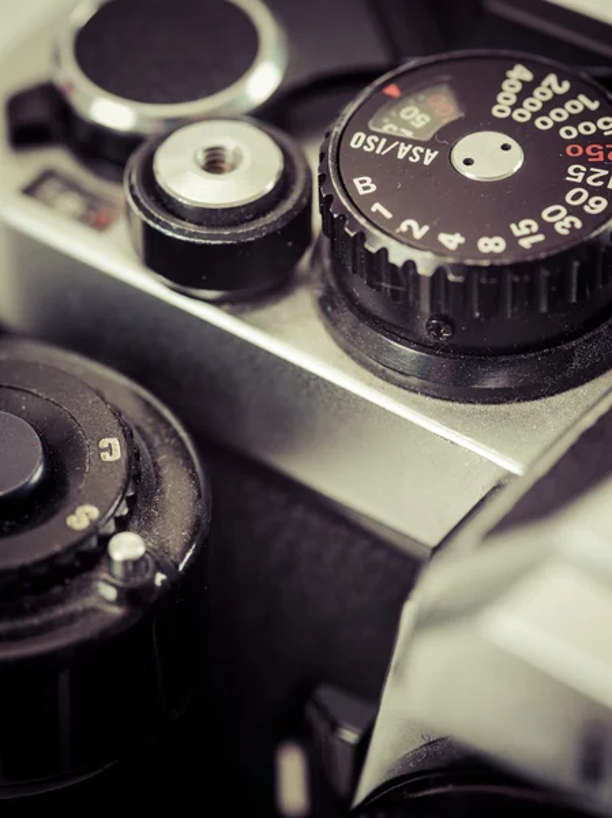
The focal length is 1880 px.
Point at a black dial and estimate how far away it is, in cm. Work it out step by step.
Location: (221, 207)
Opposite edges: (126, 197), (311, 218)
Span in the image = √((311 − 126)² + (218 − 197)²) = 186 px
Real span ≈ 1.3 cm
Depth = focal length × real span ÷ span in the image = 1880 × 1.3 ÷ 186 = 13.1 cm
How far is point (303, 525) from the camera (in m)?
0.144
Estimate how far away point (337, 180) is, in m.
0.125
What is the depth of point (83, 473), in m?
0.123
